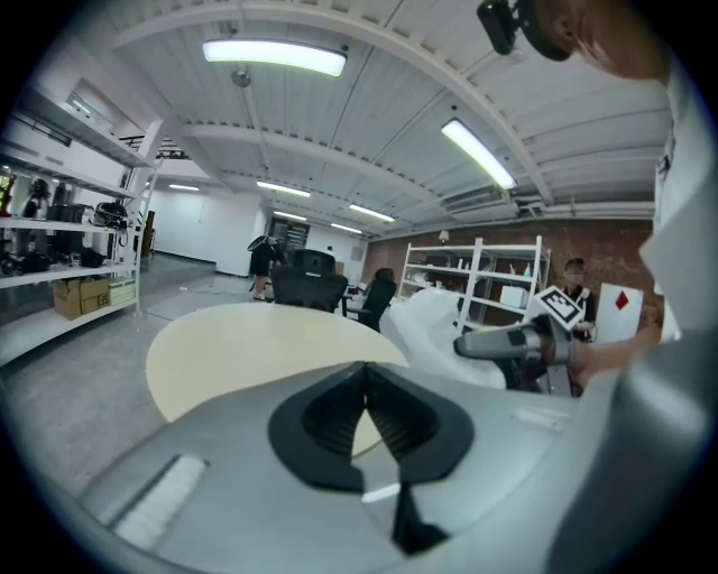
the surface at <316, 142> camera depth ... 1.856 m.
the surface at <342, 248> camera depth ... 4.678 m.
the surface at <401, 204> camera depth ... 3.421 m.
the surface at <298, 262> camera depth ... 0.929 m.
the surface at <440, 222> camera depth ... 3.505 m.
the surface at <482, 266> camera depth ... 2.408 m.
